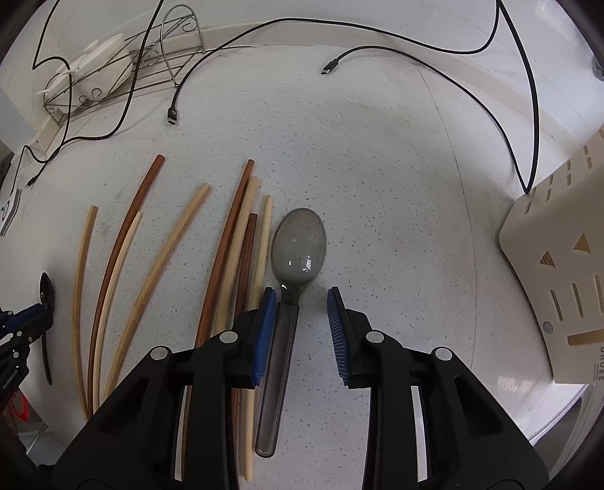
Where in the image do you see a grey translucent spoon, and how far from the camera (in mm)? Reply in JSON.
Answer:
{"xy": [298, 251], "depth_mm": 132}

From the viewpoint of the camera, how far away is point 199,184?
0.506 feet

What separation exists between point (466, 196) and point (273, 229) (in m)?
0.156

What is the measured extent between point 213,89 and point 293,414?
28.4 cm

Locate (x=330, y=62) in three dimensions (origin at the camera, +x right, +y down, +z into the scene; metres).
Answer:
(0.033, -0.191, 0.197)

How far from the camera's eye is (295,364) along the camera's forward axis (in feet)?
0.383

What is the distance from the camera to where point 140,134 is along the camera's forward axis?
0.576 ft

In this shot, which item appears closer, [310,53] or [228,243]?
[228,243]

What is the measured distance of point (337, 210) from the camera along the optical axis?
0.147m

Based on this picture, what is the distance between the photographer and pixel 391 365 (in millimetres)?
60

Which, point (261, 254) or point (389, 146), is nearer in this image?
point (261, 254)

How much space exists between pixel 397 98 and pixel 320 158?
0.122 metres

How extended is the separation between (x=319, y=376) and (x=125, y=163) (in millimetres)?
236

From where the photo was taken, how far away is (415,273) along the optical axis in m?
0.133

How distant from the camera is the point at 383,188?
0.501ft

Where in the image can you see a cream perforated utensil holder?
(559, 264)

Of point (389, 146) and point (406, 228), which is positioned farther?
point (389, 146)

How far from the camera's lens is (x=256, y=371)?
6.4 cm

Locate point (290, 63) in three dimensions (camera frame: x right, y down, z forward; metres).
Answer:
(-0.011, -0.196, 0.206)
